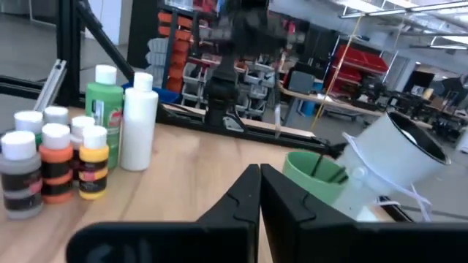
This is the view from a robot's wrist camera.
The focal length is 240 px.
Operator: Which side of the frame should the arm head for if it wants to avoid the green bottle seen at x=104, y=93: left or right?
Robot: Right
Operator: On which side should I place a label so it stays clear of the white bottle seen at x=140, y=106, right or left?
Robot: Right
